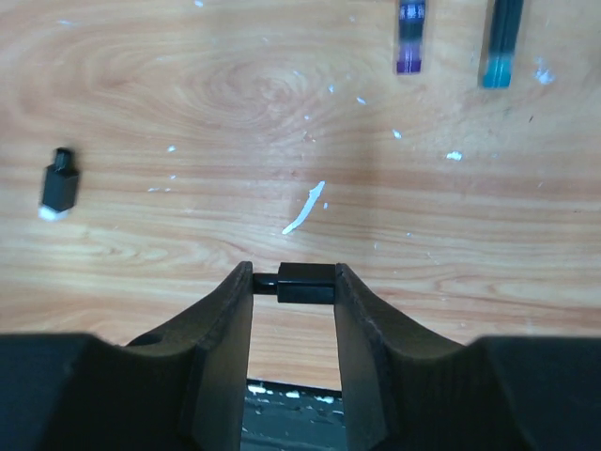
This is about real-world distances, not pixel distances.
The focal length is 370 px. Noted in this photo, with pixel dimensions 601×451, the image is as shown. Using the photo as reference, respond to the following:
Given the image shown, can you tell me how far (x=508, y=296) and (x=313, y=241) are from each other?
0.318 ft

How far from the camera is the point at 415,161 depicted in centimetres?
16.1

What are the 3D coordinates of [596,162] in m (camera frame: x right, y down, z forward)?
(0.121, -0.025, 0.147)

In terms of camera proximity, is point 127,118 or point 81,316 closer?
point 127,118

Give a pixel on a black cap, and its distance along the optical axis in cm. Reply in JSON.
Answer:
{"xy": [306, 281], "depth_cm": 14.4}

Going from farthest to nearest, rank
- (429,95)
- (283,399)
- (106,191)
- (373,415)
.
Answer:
1. (283,399)
2. (106,191)
3. (429,95)
4. (373,415)

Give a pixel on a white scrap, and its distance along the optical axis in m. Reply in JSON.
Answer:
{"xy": [306, 209], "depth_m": 0.179}

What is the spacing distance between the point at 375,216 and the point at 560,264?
0.085 meters

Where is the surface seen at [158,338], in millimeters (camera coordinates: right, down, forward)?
(-28, 23, 74)

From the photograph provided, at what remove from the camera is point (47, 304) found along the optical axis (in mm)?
237

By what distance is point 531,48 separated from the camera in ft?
0.454

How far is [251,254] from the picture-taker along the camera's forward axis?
0.193 meters

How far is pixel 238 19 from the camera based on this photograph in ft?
0.512

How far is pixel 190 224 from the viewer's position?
7.67 inches

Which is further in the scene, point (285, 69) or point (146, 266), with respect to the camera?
point (146, 266)

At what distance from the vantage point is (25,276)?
0.764ft

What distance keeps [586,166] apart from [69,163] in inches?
9.55

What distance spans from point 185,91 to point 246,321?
0.115 metres

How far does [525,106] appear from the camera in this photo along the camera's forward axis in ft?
0.476
